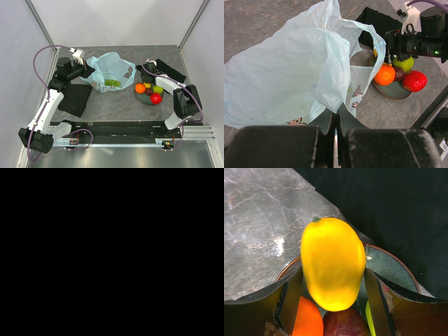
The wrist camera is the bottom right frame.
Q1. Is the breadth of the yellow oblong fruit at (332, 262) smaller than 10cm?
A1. yep

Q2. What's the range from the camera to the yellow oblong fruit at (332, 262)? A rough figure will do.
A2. 13cm or so.

